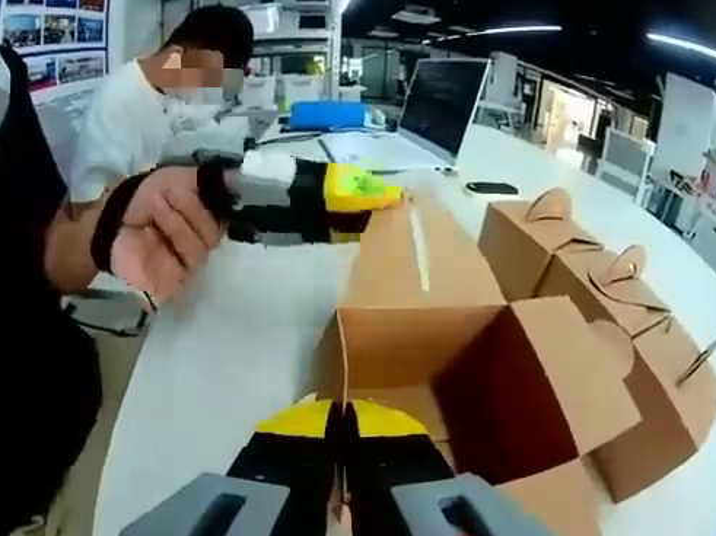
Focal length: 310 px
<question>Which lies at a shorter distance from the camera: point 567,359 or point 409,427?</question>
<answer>point 409,427</answer>
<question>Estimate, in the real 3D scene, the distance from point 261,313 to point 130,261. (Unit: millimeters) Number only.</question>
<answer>120</answer>
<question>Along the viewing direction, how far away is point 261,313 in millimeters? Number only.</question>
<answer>256</answer>
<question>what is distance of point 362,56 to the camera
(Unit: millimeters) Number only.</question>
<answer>4572</answer>
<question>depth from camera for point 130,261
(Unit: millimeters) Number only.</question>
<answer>176</answer>
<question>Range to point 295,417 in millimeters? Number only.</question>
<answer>94</answer>
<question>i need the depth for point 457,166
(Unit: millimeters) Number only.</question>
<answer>654</answer>
